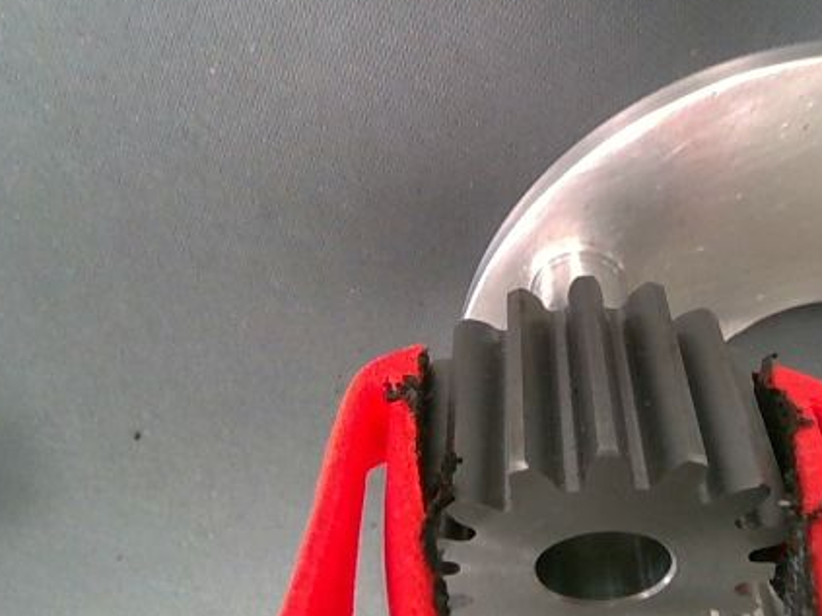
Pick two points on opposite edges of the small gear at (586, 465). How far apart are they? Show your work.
Actual span ≈ 3.2 cm
Endpoints: (455, 472), (772, 456)
Apparent span = √((772 − 455)² + (472 − 456)²) = 317 px
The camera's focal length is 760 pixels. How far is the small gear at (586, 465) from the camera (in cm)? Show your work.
Distance from the camera = focal length × actual span / apparent span = 760 × 3.2 / 317 = 7.7 cm
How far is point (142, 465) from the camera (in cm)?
15.9
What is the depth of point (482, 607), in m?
0.087
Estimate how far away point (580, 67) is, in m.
0.120
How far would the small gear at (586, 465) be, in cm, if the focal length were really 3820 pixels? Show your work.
Distance from the camera = focal length × actual span / apparent span = 3820 × 3.2 / 317 = 38.6 cm
